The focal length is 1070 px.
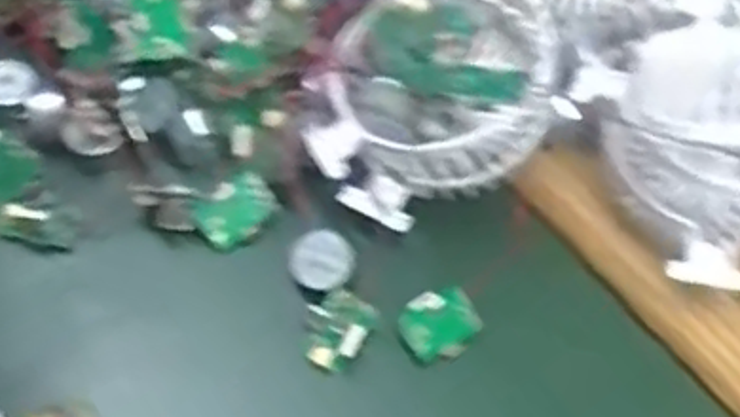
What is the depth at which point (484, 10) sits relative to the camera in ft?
1.51

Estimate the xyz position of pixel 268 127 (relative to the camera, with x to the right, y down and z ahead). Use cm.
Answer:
(-4.2, -3.3, 43.8)

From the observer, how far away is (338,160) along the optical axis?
43.1cm

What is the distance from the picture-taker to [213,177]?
43.6 cm

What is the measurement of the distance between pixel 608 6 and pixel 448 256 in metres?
0.13

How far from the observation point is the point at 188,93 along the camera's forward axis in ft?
1.48

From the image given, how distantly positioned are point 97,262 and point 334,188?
0.333 feet

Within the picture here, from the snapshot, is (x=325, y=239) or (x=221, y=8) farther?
(x=221, y=8)

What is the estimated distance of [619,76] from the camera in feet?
1.44

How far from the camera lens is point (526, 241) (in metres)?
0.43

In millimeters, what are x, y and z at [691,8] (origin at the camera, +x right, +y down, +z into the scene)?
(138, -86, 467)

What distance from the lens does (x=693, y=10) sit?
468 millimetres

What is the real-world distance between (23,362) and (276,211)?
11.6 cm

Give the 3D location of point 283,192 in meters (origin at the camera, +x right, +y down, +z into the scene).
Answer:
(-0.035, -0.007, 0.438)

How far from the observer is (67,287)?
426 millimetres

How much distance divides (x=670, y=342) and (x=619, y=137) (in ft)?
0.28

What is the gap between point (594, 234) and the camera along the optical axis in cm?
44.8

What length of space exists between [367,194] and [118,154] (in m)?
0.10

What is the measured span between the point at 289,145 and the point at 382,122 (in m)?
0.04
